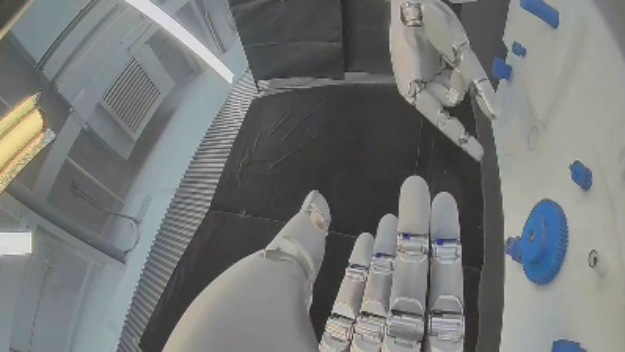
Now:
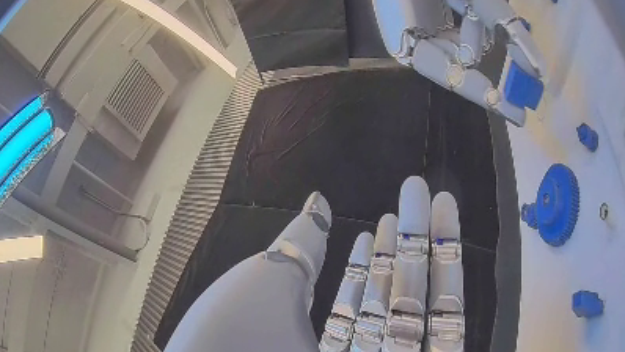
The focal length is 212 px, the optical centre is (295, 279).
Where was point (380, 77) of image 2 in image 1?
[375, 93]
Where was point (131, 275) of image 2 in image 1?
[119, 277]
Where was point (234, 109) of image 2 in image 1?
[229, 115]
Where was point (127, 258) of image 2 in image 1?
[116, 259]
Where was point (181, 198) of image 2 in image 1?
[172, 202]
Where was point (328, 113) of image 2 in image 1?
[322, 126]
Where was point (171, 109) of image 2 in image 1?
[167, 110]
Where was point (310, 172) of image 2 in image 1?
[302, 184]
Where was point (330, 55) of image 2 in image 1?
[325, 68]
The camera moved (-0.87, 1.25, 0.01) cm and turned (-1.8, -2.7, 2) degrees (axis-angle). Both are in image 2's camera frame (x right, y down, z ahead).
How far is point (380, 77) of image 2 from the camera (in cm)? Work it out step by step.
Match in image 1: (375, 93)
Lens distortion: too large to triangulate
Estimated depth ~ 88.0 cm
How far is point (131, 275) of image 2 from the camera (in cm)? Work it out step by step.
Match in image 1: (119, 277)
Lens distortion: too large to triangulate
Estimated depth ~ 145.4 cm
